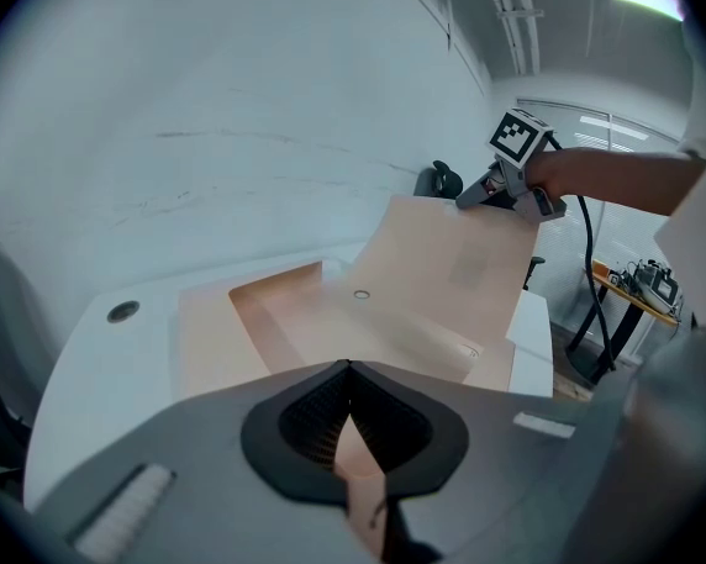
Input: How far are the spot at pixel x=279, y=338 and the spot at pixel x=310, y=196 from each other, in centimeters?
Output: roughly 42.8cm
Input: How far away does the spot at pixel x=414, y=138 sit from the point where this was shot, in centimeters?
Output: roughly 70.8cm
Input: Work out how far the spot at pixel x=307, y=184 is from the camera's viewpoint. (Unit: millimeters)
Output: roughly 486mm
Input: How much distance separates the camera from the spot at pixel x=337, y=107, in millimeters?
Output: roughly 432mm
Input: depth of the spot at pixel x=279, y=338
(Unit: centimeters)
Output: roughly 23.3cm
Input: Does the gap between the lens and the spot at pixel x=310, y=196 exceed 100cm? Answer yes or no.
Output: no
